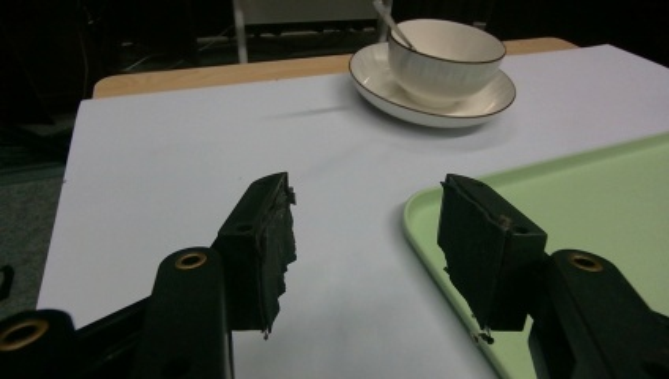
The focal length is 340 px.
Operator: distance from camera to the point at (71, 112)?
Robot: 50.2 inches
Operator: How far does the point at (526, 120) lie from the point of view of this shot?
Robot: 15.1 inches
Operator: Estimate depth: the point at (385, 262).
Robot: 9.1 inches
